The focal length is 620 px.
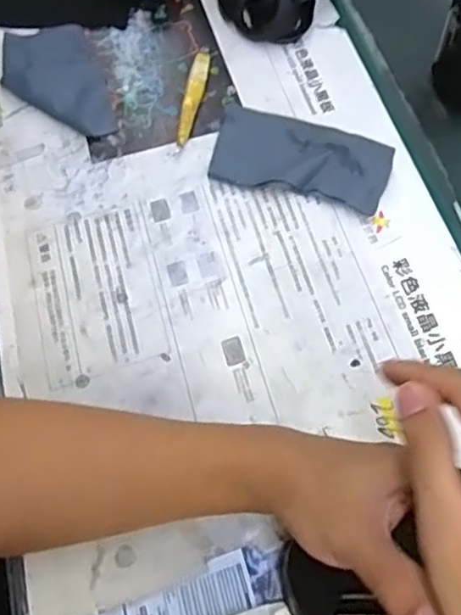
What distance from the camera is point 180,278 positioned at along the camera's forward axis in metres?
0.508

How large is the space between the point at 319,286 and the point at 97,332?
0.577 feet

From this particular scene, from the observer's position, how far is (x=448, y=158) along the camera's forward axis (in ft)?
1.778

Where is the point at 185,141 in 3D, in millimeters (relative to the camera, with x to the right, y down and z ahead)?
(-41, -150, 541)

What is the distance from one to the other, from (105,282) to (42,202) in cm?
9.4

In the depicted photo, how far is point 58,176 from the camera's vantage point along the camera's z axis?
536mm

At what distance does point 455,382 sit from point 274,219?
242 mm

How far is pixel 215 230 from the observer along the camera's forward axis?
20.45 inches

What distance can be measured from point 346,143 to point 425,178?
7.6 centimetres

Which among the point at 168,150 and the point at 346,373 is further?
the point at 168,150

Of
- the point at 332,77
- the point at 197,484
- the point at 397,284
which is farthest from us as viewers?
the point at 332,77

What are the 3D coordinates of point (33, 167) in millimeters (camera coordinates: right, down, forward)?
(-175, -125, 543)

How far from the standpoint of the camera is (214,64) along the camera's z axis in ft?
1.866

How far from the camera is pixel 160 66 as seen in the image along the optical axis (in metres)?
0.570

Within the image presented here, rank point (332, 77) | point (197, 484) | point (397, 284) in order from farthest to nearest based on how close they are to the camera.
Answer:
point (332, 77) > point (397, 284) > point (197, 484)

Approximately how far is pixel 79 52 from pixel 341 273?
1.077 ft

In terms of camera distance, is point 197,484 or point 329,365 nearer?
point 197,484

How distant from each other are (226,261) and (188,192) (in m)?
0.072

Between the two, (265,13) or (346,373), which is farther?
(265,13)

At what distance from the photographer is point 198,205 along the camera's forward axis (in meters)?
0.526

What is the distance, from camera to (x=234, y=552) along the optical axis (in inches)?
17.81

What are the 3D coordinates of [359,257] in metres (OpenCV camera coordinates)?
(0.107, -0.043, 0.508)

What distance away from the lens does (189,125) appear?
542 millimetres
